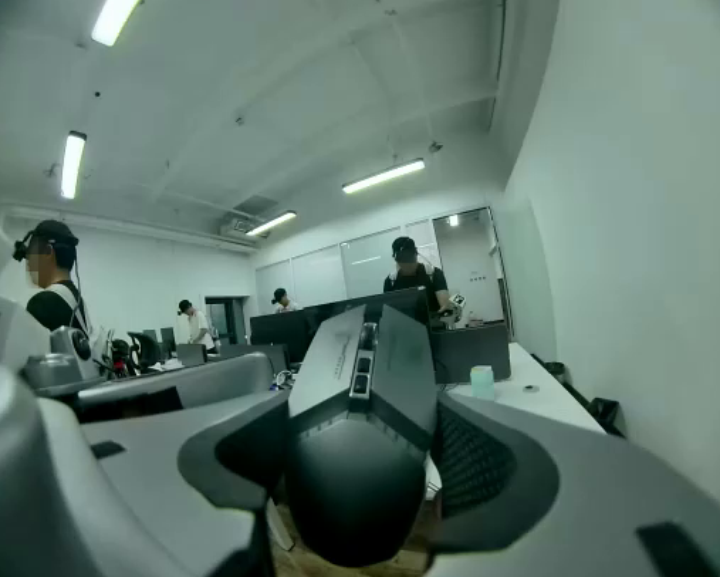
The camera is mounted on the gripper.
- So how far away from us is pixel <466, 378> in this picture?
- ~0.83 m.
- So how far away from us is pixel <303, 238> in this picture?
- ~4.12 m.
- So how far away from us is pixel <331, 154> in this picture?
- ~3.08 m.
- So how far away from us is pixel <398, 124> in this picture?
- ~2.55 m.
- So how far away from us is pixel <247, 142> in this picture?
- ~2.49 m.
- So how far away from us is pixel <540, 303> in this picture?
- ~2.02 m.
